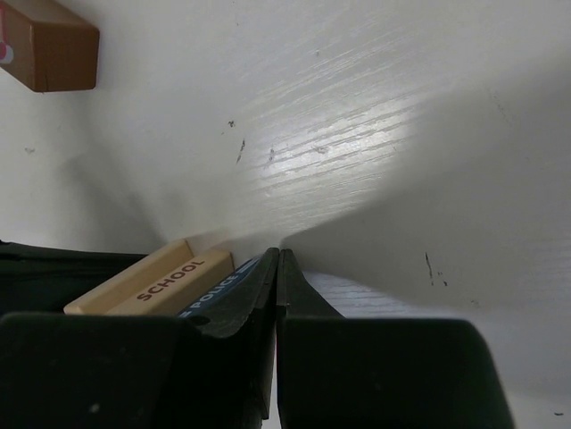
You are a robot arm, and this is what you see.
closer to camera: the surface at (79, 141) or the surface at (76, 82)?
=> The surface at (76, 82).
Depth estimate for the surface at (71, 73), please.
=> 6.3 inches.
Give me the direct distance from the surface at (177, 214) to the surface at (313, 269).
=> 3.0 inches.
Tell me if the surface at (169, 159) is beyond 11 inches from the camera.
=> No.
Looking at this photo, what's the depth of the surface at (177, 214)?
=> 6.9 inches.
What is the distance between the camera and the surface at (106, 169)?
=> 7.6 inches.
